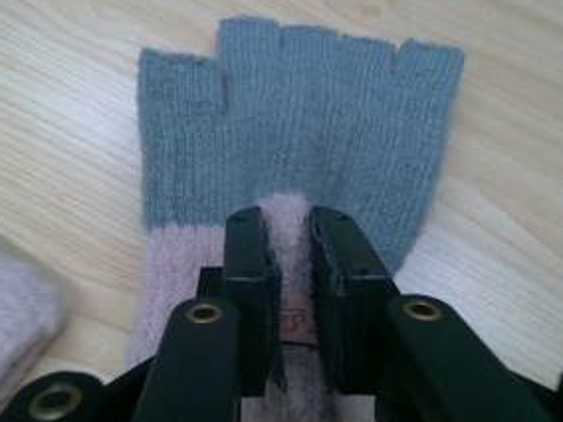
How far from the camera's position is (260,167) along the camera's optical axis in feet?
0.430

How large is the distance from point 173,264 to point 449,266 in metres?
0.098

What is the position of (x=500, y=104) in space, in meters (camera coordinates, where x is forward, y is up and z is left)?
(0.187, 0.045, -0.091)

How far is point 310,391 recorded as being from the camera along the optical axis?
9.3 cm

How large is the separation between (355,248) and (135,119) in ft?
0.375

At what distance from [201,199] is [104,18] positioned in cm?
11.4

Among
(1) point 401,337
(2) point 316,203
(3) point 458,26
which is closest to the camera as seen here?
(1) point 401,337

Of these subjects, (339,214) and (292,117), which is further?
(292,117)

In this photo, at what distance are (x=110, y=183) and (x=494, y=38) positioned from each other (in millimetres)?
179

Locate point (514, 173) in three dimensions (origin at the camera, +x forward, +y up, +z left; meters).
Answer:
(0.175, 0.015, -0.091)

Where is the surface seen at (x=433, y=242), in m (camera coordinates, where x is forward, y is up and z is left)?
(0.160, -0.011, -0.054)

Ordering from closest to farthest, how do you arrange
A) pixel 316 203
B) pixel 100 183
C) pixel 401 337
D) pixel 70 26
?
pixel 401 337 → pixel 316 203 → pixel 100 183 → pixel 70 26

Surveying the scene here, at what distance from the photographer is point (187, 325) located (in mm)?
65

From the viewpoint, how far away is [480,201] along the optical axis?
169mm

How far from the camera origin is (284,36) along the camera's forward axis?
171 millimetres

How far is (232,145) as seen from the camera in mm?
134

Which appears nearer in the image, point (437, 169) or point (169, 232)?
point (169, 232)

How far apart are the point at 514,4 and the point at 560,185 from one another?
9.4 cm

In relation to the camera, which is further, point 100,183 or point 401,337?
point 100,183

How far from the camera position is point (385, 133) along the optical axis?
156 mm

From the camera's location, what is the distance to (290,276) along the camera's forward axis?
10.3cm

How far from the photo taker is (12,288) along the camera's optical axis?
0.437 feet

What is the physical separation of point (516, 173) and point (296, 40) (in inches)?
3.96
